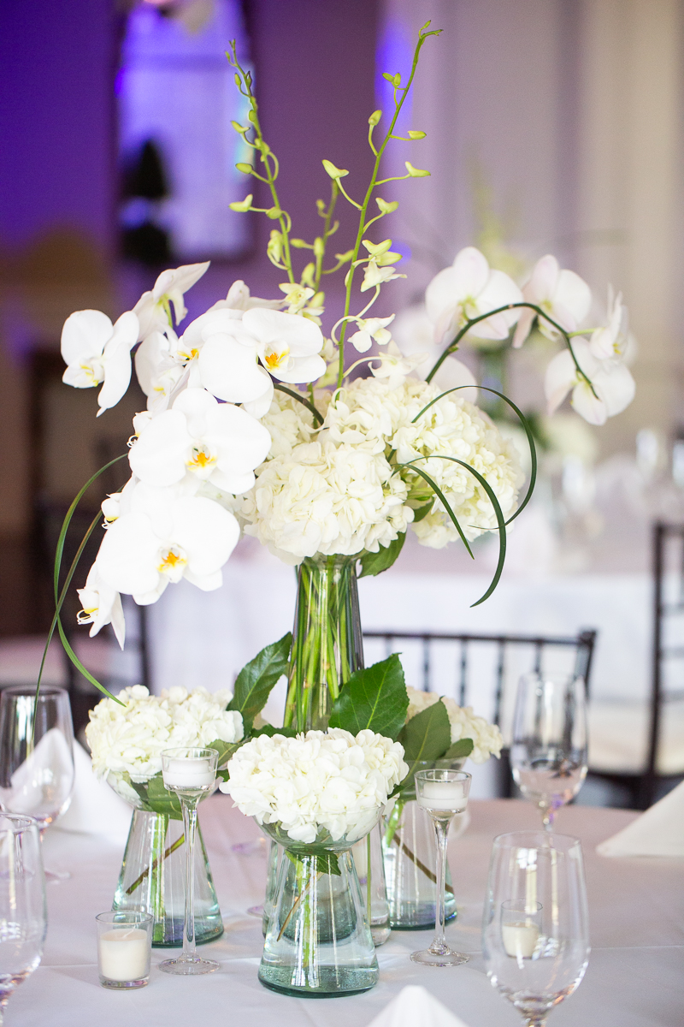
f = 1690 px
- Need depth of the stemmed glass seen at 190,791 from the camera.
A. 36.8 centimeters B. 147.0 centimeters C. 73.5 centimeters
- B.
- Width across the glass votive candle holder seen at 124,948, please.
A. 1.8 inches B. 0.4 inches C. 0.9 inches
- A.
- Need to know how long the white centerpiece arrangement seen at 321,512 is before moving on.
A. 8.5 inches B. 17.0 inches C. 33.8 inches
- C.
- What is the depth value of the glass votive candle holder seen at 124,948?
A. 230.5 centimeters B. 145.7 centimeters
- B.
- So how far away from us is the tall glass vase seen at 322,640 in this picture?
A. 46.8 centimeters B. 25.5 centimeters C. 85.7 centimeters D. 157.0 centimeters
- D.
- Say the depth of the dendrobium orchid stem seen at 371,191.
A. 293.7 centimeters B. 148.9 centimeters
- B.
